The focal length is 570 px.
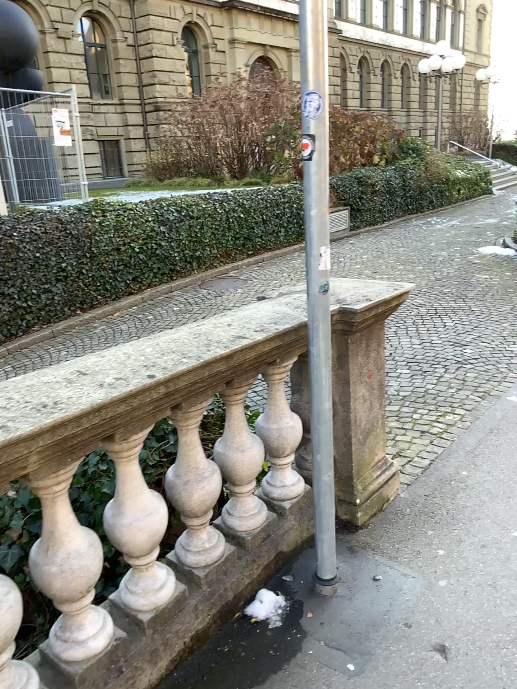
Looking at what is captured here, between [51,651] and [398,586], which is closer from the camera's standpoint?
[51,651]

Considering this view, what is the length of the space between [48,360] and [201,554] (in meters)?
0.92

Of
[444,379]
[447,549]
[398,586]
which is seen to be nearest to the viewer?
[398,586]

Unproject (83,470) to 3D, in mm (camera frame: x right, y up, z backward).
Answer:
(-658, -508, -2154)

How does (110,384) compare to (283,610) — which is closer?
(110,384)

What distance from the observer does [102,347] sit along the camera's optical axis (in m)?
1.75

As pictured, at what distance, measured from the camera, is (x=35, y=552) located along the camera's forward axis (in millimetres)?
1535

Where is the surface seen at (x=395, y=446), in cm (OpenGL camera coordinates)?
(82, -65, -338)

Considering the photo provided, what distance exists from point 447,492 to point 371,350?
873mm

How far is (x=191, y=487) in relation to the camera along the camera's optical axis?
196cm

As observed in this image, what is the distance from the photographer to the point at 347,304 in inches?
93.3

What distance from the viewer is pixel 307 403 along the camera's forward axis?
100 inches

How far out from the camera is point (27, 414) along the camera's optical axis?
1.30 meters

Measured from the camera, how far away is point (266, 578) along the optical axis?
223 centimetres

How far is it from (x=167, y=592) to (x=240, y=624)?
1.20 feet

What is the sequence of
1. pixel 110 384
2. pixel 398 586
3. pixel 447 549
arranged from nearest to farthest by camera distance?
pixel 110 384, pixel 398 586, pixel 447 549

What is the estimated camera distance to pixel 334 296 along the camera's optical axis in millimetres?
2410

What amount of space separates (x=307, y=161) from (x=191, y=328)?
663 mm

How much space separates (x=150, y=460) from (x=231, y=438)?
1.06ft

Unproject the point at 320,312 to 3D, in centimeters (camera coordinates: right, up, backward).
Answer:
(22, 9, -201)

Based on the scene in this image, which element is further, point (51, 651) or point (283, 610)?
point (283, 610)

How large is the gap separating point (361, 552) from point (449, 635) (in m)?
0.51

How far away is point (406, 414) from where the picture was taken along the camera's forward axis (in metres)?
3.85
